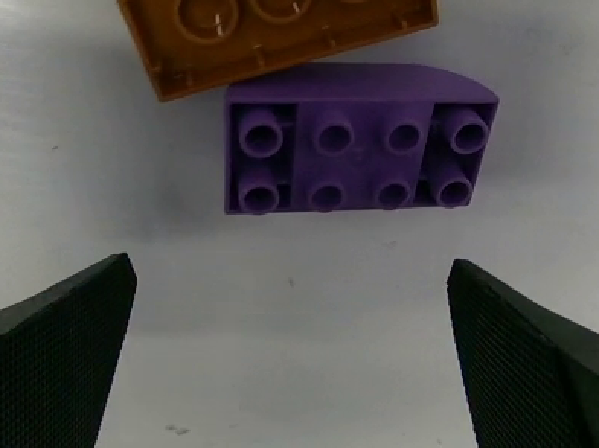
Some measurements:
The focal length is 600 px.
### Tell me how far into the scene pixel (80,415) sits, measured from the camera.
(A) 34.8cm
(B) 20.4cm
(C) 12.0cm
C

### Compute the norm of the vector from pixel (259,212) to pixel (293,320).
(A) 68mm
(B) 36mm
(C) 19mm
A

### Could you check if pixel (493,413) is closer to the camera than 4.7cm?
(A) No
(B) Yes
A

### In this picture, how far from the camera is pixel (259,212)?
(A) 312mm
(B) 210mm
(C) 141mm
C

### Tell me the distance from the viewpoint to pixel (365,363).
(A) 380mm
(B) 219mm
B

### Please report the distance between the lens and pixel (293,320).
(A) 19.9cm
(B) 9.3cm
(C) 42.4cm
A

